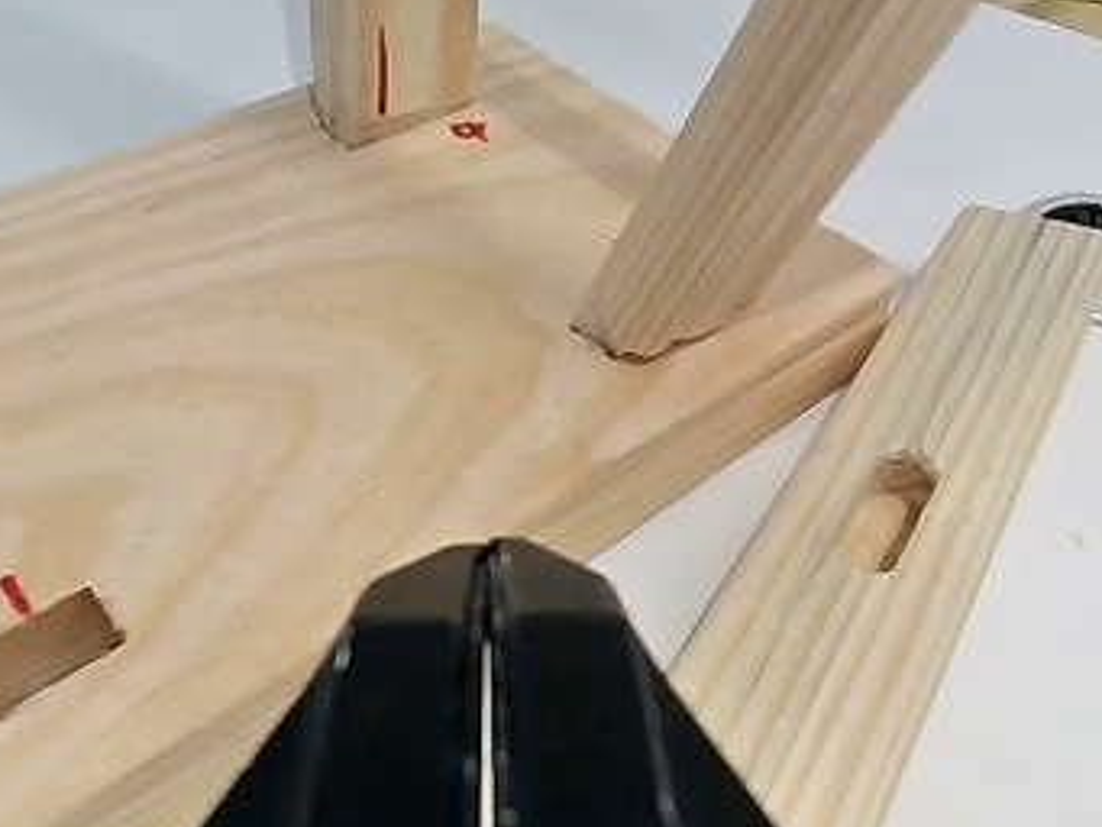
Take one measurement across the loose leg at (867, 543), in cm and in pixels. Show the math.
Physical size ≈ 3.7 cm
Opposite edges: (775, 505), (980, 591)
Apparent size = sqrt((980 - 775)^2 + (591 - 505)^2) = 222 px
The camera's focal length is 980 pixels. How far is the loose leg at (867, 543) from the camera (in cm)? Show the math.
Distance = focal length * physical size / apparent size = 980 * 3.7 / 222 = 16.3 cm
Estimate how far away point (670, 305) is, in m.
0.18
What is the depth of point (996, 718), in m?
0.17
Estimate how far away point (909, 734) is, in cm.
14.9
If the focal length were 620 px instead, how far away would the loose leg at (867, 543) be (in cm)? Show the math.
Distance = focal length * physical size / apparent size = 620 * 3.7 / 222 = 10.3 cm
